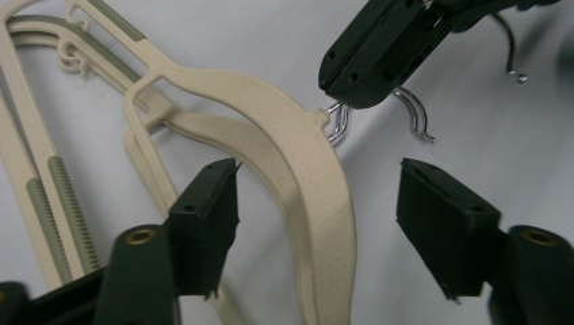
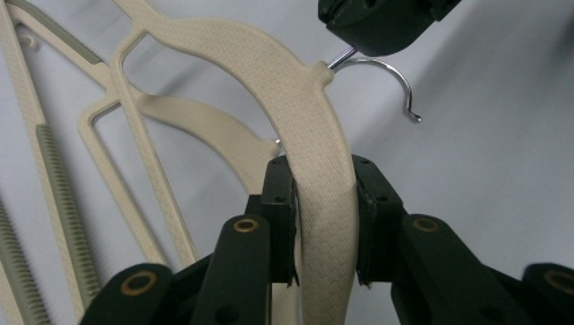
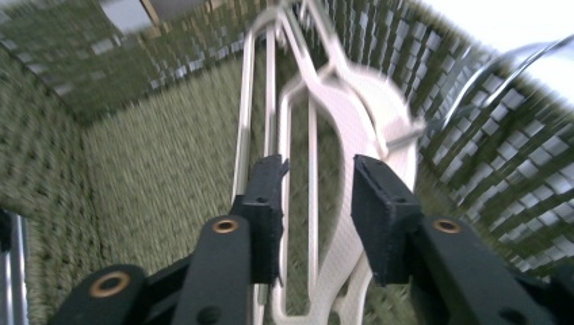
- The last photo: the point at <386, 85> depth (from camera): 16cm
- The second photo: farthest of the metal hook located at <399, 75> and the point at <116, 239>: the metal hook located at <399, 75>
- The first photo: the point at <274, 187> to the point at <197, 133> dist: 6cm
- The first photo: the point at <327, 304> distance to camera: 10cm
